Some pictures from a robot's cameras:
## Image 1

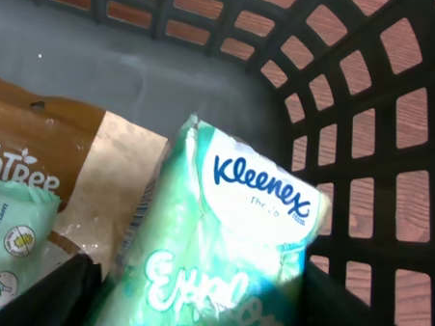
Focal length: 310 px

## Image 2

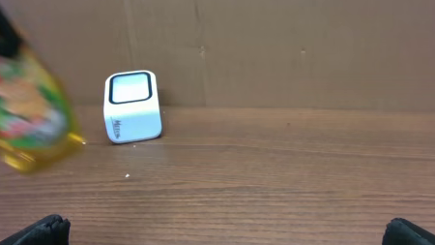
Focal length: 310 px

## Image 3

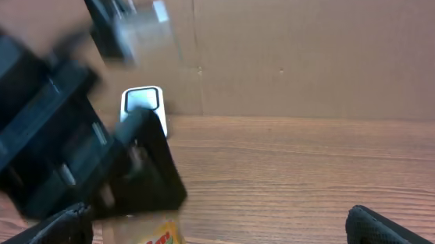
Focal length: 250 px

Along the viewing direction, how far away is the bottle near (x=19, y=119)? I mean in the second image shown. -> 0.229 m from the camera.
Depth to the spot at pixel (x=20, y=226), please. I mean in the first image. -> Around 0.125 m.
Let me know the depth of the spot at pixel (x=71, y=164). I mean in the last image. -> About 0.113 m from the camera.
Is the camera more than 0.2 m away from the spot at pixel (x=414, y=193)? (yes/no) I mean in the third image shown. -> yes
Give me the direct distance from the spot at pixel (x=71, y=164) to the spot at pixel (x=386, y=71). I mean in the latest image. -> Estimated: 0.607 m.
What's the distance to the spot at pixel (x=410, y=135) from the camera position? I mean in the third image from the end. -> 0.131 m from the camera.
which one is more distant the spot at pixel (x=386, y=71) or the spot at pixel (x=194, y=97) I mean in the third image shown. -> the spot at pixel (x=194, y=97)
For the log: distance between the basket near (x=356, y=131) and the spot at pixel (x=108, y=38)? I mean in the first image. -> Straight line: 0.150 m.
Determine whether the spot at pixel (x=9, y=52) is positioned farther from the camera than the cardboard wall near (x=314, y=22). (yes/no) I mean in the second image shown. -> no
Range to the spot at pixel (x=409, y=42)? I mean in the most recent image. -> Somewhere near 0.495 m.
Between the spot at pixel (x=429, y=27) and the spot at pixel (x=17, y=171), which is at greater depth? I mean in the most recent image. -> The farther one is the spot at pixel (x=429, y=27).
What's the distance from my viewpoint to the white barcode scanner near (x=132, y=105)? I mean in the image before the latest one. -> About 0.520 m from the camera.
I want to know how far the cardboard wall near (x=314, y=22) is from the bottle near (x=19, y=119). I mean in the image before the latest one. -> I get 0.474 m.
